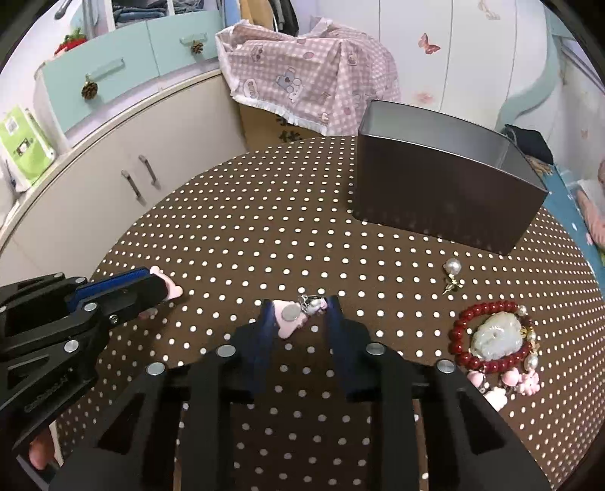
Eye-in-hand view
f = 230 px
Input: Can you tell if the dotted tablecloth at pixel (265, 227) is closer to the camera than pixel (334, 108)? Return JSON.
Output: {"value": true}
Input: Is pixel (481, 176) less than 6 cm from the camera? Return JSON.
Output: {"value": false}
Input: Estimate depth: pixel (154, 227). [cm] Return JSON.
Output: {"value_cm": 18.8}
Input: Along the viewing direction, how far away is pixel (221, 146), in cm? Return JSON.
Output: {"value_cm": 80.0}
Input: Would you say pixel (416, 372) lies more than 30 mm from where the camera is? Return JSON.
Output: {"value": true}
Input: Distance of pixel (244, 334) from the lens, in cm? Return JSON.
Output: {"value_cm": 8.9}
